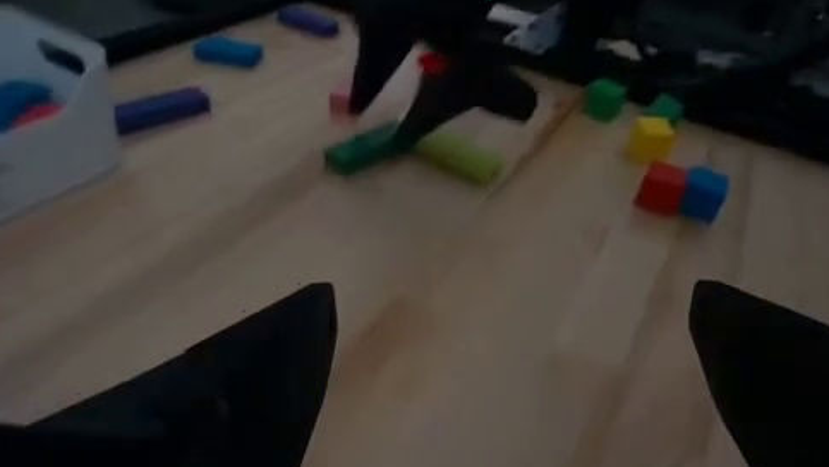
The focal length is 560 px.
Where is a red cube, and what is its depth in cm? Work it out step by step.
Pixel: (661, 191)
Endpoints: (655, 212), (668, 166)
Size in pixels = sqrt((668 - 655)^2 + (212 - 166)^2) = 48 px
Actual size ≈ 3.8 cm
Depth = focal length * actual size / size in pixels = 560 * 3.8 / 48 = 44.3 cm
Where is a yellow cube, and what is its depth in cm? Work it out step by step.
Pixel: (654, 133)
Endpoints: (629, 140), (673, 140)
Size in pixels = 673 - 629 = 44 px
Actual size ≈ 3.8 cm
Depth = focal length * actual size / size in pixels = 560 * 3.8 / 44 = 48.4 cm
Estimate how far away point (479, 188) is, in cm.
44.3
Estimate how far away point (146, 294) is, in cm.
32.0
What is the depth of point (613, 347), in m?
0.330
